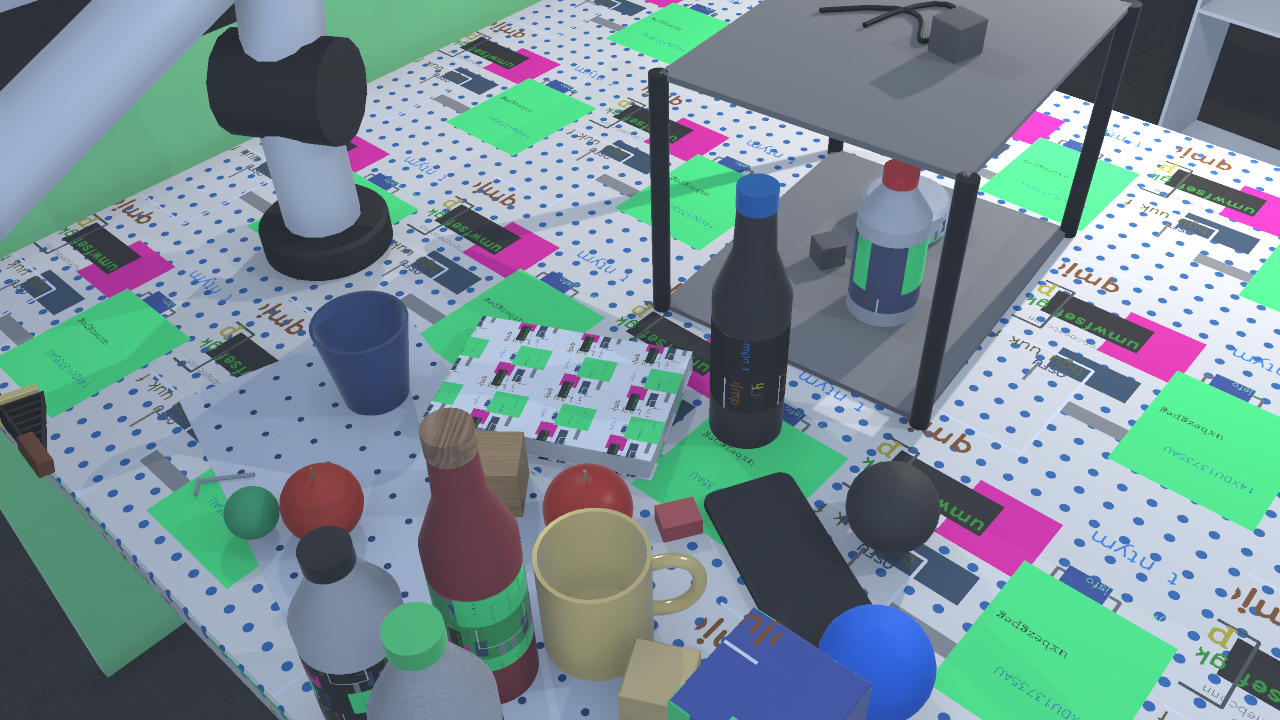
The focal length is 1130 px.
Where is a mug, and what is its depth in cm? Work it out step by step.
Position in the image: (601, 570)
Endpoints: (544, 529), (653, 638)
Size in the image = sqrt((653 - 544)^2 + (638 - 529)^2) = 154 px
Actual size ≈ 10.3 cm
Depth = focal length * actual size / size in the image = 1130 * 10.3 / 154 = 75.6 cm
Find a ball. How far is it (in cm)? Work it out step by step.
Position in the image: (892, 507)
Endpoints: (845, 507), (939, 507)
Size in the image = 939 - 845 = 94 px
Actual size ≈ 6.5 cm
Depth = focal length * actual size / size in the image = 1130 * 6.5 / 94 = 78.1 cm
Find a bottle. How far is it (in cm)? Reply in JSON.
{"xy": [340, 621], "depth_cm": 62.2}
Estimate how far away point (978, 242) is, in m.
1.092
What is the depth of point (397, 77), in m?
1.375
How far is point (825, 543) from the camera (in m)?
0.824
